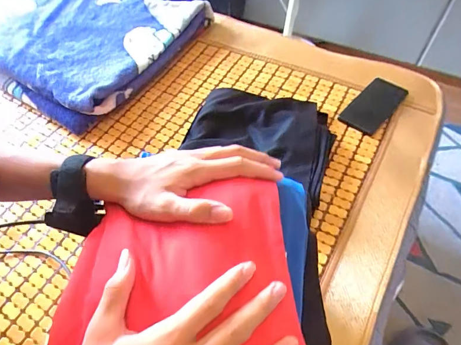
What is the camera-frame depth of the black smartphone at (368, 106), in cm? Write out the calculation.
Edges: (394, 84), (352, 128)
Real size across the view ≈ 12.7 cm
Apparent size = √((394 − 352)² + (128 − 84)²) = 61 px
Focal length ≈ 340 px
Depth = focal length × real size ÷ apparent size = 340 × 12.7 ÷ 61 = 70.8 cm
